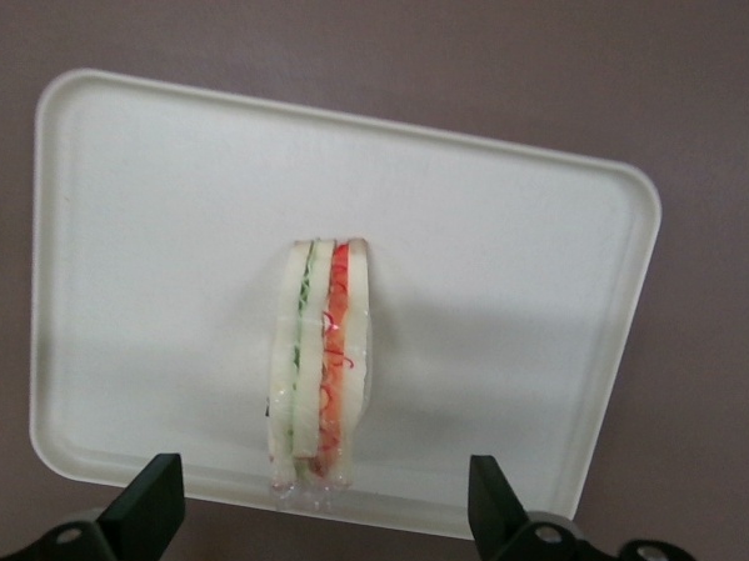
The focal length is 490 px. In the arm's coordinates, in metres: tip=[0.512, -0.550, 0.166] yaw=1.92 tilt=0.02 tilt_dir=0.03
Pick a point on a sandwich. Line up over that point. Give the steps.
Sandwich: at (315, 364)
Where the gripper would land: (343, 370)
Error right in the picture ≈ -0.016 m
Error up in the picture ≈ 0.004 m
Picture right, in the arm's axes = (cos(yaw), sin(yaw)) = (cos(1.92), sin(1.92)) = (-0.342, 0.940)
Picture up, in the arm's axes = (-sin(yaw), cos(yaw)) = (-0.940, -0.342)
Move = error right * picture right + error up * picture up = -0.016 * (-0.342, 0.940) + 0.004 * (-0.940, -0.342) = (0.002, -0.016) m
Target = tip + move = (0.512, -0.550) + (0.002, -0.016) = (0.514, -0.566) m
Length of the move = sqrt(0.002^2 + (-0.016)^2) = 0.016 m
Already lined up (within 0.02 m)? 0.016 < 0.02, so yes
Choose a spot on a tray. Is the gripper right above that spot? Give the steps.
Tray: at (126, 251)
Where the gripper would land: (343, 370)
Error right in the picture ≈ -0.141 m
Error up in the picture ≈ 0.061 m
Picture right, in the arm's axes = (cos(yaw), sin(yaw)) = (cos(1.92), sin(1.92)) = (-0.342, 0.940)
Picture up, in the arm's axes = (-sin(yaw), cos(yaw)) = (-0.940, -0.342)
Move = error right * picture right + error up * picture up = -0.141 * (-0.342, 0.940) + 0.061 * (-0.940, -0.342) = (-0.009, -0.153) m
Target = tip + move = (0.512, -0.550) + (-0.009, -0.153) = (0.503, -0.703) m
Length of the move = sqrt((-0.009)^2 + (-0.153)^2) = 0.153 m
Lined up (within 0.02 m)? 0.153 >= 0.02, so no
